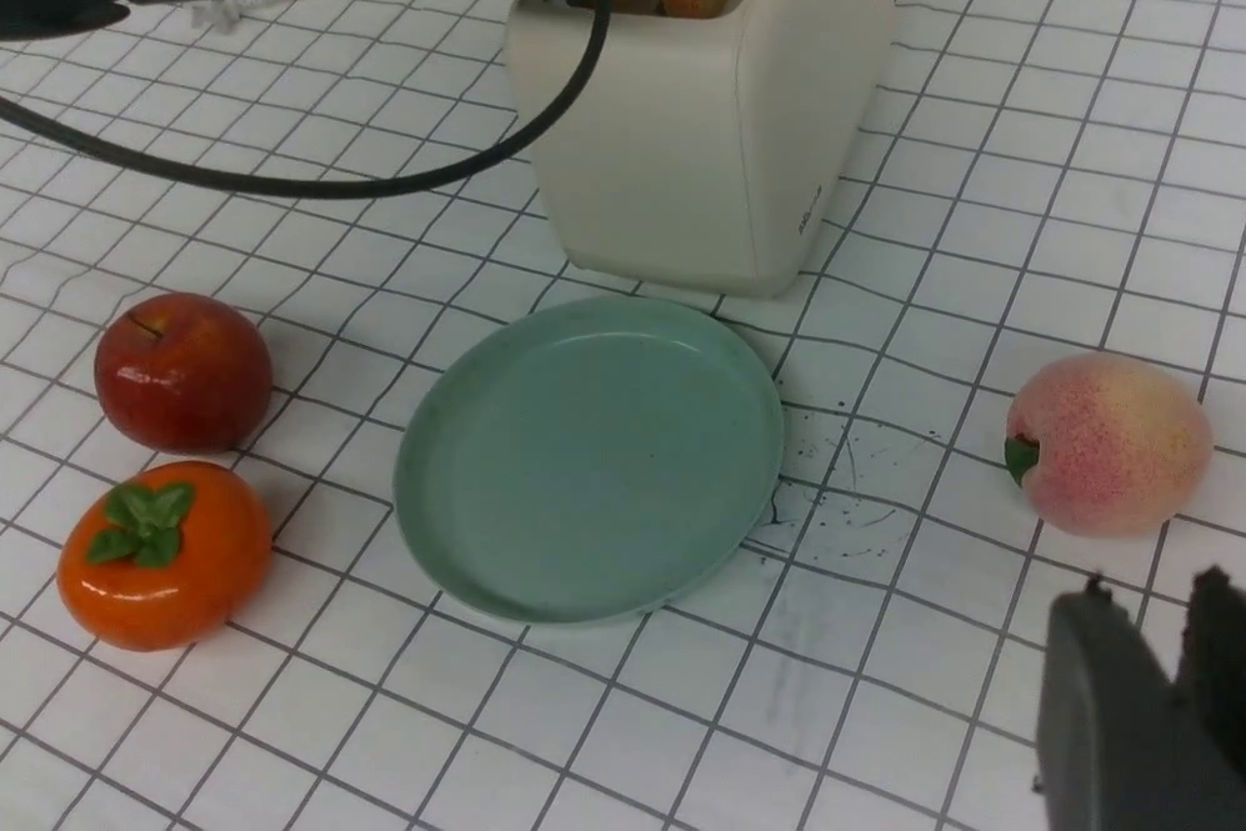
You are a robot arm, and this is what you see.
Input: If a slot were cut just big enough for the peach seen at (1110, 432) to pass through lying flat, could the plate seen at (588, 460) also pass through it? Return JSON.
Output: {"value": "no"}
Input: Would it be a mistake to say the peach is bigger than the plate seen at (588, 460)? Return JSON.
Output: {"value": "yes"}
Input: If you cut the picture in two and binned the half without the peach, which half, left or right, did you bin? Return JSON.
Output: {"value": "left"}
